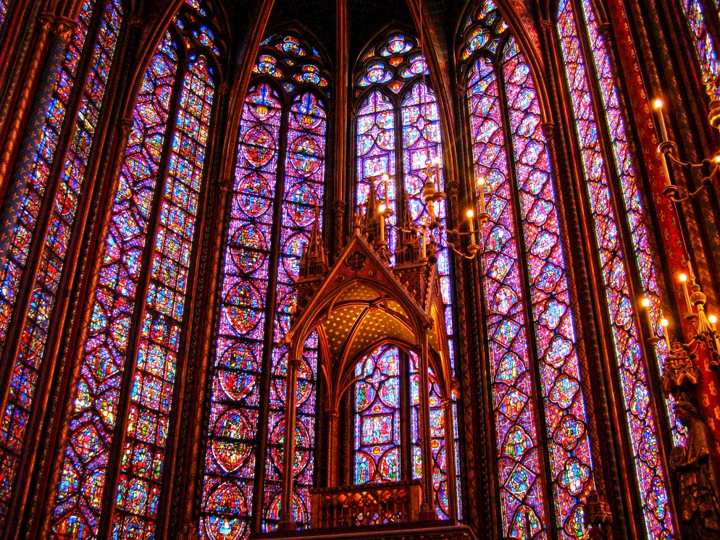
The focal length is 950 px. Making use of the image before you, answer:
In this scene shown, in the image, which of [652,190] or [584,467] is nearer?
[652,190]

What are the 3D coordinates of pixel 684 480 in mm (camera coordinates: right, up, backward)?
(2755, -1789, -8047)

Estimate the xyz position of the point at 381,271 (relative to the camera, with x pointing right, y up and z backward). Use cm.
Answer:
(26, -2, -1140)

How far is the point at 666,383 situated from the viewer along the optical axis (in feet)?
27.2

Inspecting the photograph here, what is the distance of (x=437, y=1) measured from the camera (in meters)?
17.0

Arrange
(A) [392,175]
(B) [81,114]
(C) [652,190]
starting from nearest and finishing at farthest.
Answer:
(C) [652,190] < (B) [81,114] < (A) [392,175]

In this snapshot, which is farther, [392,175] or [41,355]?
[392,175]

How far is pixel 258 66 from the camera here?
56.0 ft

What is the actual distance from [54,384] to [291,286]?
171 inches

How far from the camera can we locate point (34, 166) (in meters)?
12.1

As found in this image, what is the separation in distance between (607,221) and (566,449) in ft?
10.1

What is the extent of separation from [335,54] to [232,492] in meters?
8.19

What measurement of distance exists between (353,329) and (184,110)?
5654 millimetres

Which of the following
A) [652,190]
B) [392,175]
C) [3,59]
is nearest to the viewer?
[652,190]

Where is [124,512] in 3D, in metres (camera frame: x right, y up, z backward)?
(-2.98, -3.08, -12.02)

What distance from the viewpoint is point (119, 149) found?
13.9 m

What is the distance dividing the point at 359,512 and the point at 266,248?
5997 millimetres

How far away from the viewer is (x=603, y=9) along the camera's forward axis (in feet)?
41.8

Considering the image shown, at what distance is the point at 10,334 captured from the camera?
36.4ft

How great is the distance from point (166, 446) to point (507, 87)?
8.19 m

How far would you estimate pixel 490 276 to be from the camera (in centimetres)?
1434

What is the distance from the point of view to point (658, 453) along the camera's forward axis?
35.1ft
